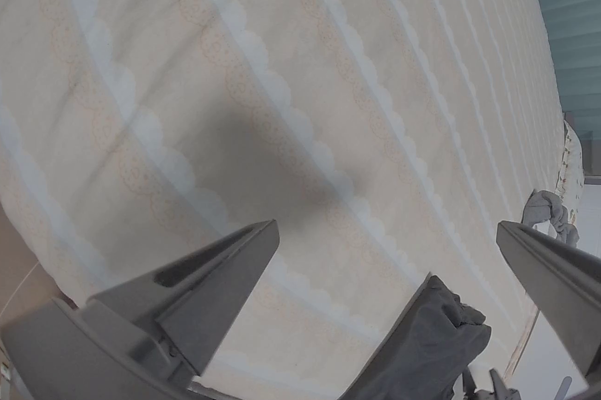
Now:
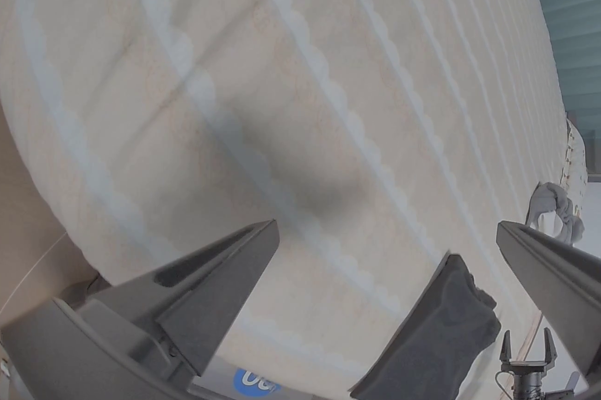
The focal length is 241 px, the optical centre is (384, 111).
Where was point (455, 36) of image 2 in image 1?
[444, 45]
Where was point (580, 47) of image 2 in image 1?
[579, 48]
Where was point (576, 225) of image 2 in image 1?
[571, 234]
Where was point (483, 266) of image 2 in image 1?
[471, 282]
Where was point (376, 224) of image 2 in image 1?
[350, 257]
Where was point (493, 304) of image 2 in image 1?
[482, 318]
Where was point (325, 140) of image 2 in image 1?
[288, 176]
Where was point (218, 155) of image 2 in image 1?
[170, 200]
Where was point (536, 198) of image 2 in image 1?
[530, 207]
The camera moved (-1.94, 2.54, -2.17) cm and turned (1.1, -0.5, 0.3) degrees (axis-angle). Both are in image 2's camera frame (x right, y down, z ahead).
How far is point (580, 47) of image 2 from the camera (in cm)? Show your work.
Match in image 1: (579, 48)
Lens distortion: too large to triangulate
Depth ≈ 121.7 cm
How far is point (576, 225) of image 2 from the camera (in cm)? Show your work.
Match in image 1: (571, 234)
Lens distortion: too large to triangulate
Depth ≈ 53.4 cm
